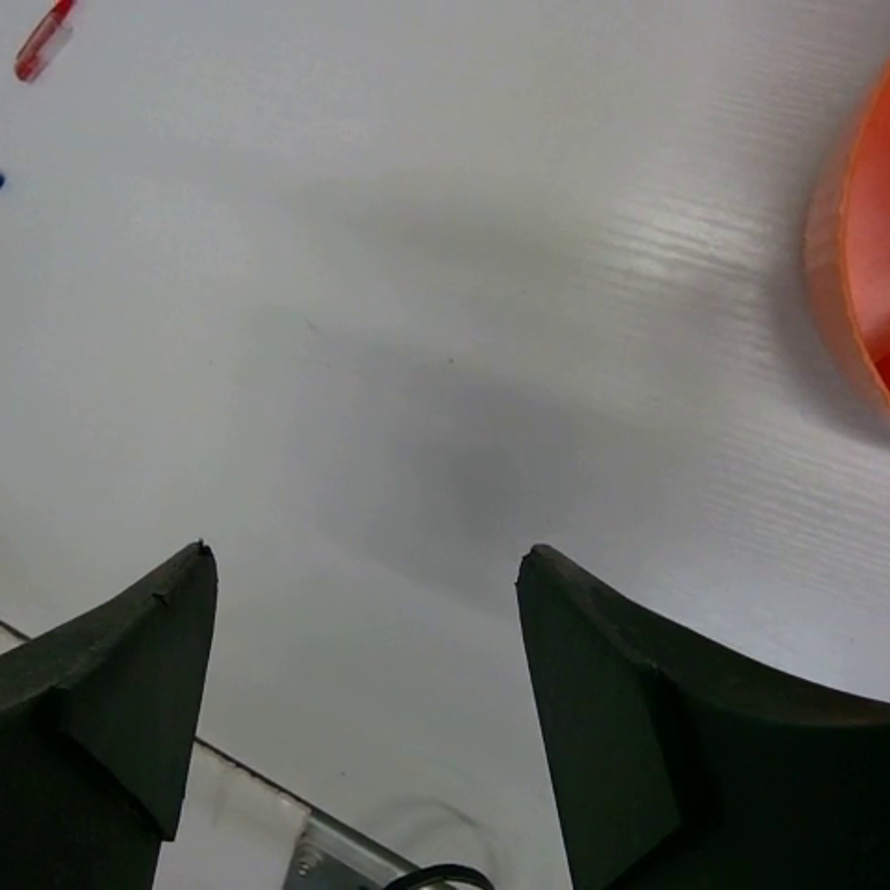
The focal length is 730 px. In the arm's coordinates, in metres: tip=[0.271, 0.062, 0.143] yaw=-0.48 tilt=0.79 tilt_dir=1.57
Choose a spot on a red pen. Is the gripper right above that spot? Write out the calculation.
Red pen: at (52, 32)
Where the gripper would land: (536, 445)
Offset right in the picture ≈ -0.233 m
Offset up in the picture ≈ 0.186 m
Picture right, in the arm's axes = (cos(yaw), sin(yaw)) = (cos(-0.48), sin(-0.48)) = (0.887, -0.462)
Picture up, in the arm's axes = (-sin(yaw), cos(yaw)) = (0.462, 0.887)
Move = offset right × picture right + offset up × picture up = -0.233 × (0.887, -0.462) + 0.186 × (0.462, 0.887) = (-0.121, 0.273) m
New position = tip + move = (0.271, 0.062) + (-0.121, 0.273) = (0.150, 0.335) m
Length of the move = √((-0.121)² + 0.273²) = 0.299 m
Lined up (within 0.02 m)? 0.299 ≥ 0.02, so no
